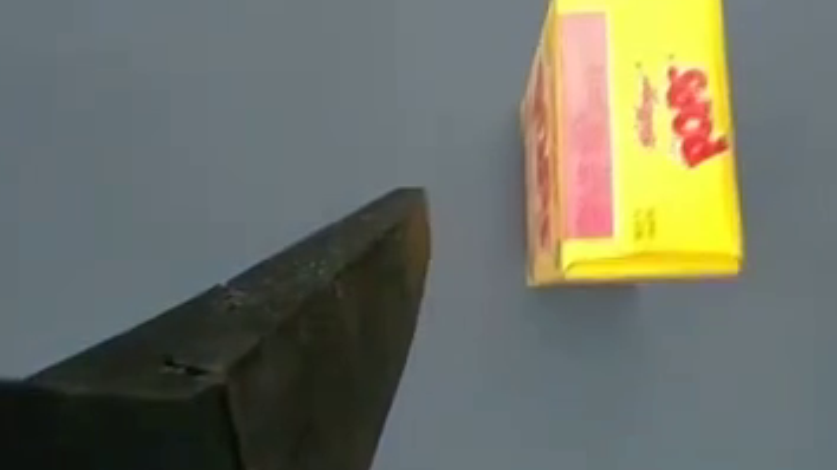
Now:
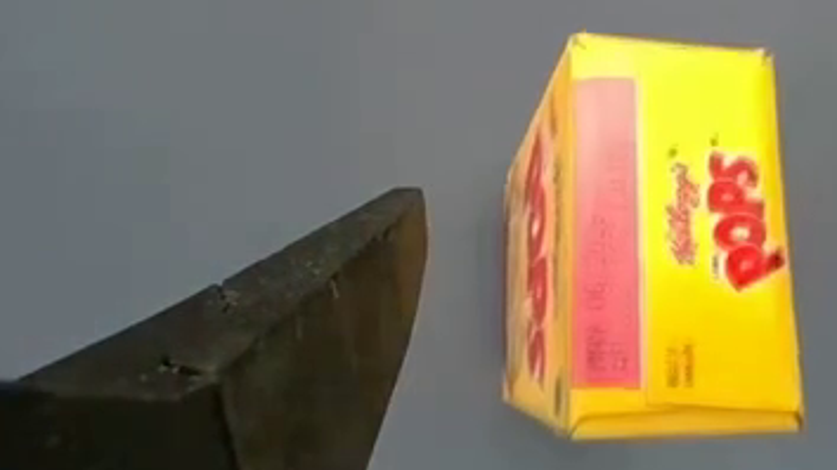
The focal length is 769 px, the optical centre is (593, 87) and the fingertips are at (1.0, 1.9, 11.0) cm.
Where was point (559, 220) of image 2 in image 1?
[554, 124]
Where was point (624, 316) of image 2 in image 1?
[601, 189]
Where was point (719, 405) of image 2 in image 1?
[674, 251]
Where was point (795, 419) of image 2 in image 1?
[736, 262]
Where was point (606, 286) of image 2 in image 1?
[587, 167]
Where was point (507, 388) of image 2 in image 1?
[530, 268]
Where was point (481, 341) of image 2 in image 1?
[507, 235]
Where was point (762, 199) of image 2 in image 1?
[710, 99]
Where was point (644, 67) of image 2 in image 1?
[614, 2]
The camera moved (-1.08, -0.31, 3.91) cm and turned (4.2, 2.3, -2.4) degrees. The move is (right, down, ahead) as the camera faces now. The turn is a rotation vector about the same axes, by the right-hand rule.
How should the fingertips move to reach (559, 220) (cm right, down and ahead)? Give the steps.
In image 1: (554, 124)
Lens distortion: small
Without the rotation = (554, 124) rotated by (-4.2, -2.3, 2.4) degrees = (520, 179)
Parallax in y = 179 - 220 = -41 px
Pixels from centre = 179 - 87 = 92 px
Depth = (focal length * move down - pixels from centre * move ahead) / parallax = (769 * (-0.31) - 92 * 3.91) / (-41) = (-238.39 - 359.72) / (-41) = -598.11 / (-41) = 14.6 cm
Right of the camera = (x - centre x) * depth / focal length = (559 - 593) * 14.6 / 769 = -0.6 cm
Down from the camera = (y - centre y) * depth / focal length = (220 - 87) * 14.6 / 769 = 2.5 cm
Offset = (right, down, depth) - fingertips = (-0.6, 2.5, 14.6) - (1.0, 1.9, 11.0) = (-1.6, 0.6, 3.6) cm
Between the fingers? no
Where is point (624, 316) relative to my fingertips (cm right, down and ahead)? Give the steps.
In image 1: (601, 189)
Lens distortion: small
Without the rotation = (601, 189) rotated by (-4.2, -2.3, 2.4) degrees = (564, 247)
Parallax in y = 247 - 316 = -69 px
Pixels from centre = 247 - 87 = 160 px
Depth = (focal length * move down - pixels from centre * move ahead) / parallax = (769 * (-0.31) - 160 * 3.91) / (-69) = (-238.39 - 625.6) / (-69) = -863.99 / (-69) = 12.5 cm
Right of the camera = (x - centre x) * depth / focal length = (624 - 593) * 12.5 / 769 = 0.5 cm
Down from the camera = (y - centre y) * depth / focal length = (316 - 87) * 12.5 / 769 = 3.7 cm
Offset = (right, down, depth) - fingertips = (0.5, 3.7, 12.5) - (1.0, 1.9, 11.0) = (-0.5, 1.8, 1.5) cm
Between the fingers? no
